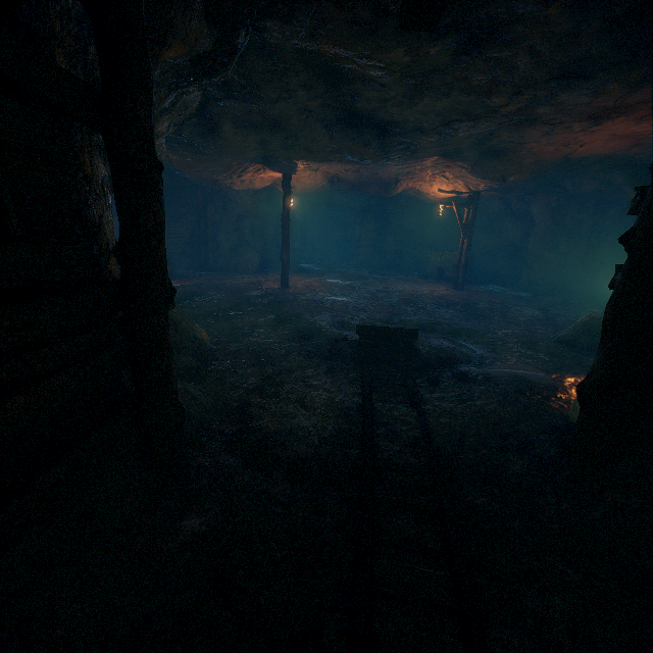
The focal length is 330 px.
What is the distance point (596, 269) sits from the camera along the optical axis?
54.8 feet

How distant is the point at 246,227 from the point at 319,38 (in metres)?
17.4

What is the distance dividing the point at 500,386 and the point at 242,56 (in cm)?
678

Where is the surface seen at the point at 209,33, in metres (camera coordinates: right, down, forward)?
(-1.36, -3.43, 3.81)

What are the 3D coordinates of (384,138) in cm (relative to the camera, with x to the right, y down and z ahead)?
(142, -465, 806)

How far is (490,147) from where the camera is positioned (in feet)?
29.5

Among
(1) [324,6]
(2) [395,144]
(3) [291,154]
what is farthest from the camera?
(3) [291,154]

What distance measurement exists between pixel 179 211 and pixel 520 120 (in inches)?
607

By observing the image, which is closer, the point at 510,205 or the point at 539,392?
the point at 539,392

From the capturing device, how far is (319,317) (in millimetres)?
9625

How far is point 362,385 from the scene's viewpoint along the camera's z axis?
5391 millimetres

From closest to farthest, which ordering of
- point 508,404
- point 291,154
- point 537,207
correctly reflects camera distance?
point 508,404 < point 291,154 < point 537,207

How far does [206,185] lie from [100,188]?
14.9 m

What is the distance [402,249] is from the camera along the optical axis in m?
24.3

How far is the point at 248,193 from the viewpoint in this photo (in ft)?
60.7

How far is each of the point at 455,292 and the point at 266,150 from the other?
10908mm

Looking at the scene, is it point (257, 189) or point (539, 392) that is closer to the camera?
point (539, 392)

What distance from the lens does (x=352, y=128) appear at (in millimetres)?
7668

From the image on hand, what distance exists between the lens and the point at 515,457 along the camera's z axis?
3.86m

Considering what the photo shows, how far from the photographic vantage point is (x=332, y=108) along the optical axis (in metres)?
6.77

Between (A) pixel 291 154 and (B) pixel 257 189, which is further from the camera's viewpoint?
(B) pixel 257 189

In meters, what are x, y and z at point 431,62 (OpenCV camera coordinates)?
(1.52, -3.83, 4.75)

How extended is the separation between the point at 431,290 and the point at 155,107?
535 inches
